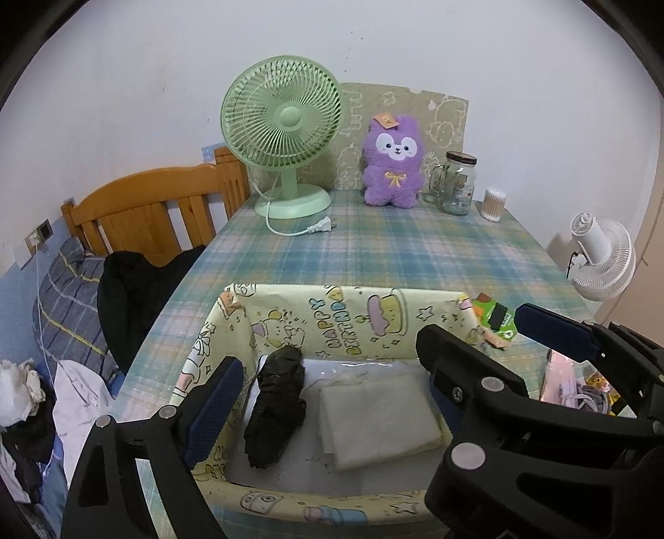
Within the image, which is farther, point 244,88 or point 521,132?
point 521,132

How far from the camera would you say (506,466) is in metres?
0.03

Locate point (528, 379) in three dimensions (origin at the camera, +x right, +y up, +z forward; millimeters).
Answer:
(222, -103, 216)

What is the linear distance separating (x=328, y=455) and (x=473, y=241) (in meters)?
0.44

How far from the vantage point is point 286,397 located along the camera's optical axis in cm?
17.7

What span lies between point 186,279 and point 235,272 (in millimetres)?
85

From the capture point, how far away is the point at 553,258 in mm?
684

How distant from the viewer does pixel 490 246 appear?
0.42 meters

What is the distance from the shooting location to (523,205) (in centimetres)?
58.6

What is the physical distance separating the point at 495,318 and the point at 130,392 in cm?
43.5

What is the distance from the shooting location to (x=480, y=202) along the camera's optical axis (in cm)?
58.5

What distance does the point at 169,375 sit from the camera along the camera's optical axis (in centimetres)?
23.0

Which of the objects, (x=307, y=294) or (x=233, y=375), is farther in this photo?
(x=307, y=294)

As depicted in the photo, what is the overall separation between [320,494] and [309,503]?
87 millimetres

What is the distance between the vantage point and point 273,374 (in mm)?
180

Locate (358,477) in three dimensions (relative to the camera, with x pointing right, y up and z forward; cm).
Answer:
(1.9, -14.6, 15.9)

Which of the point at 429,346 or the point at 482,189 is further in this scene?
the point at 482,189
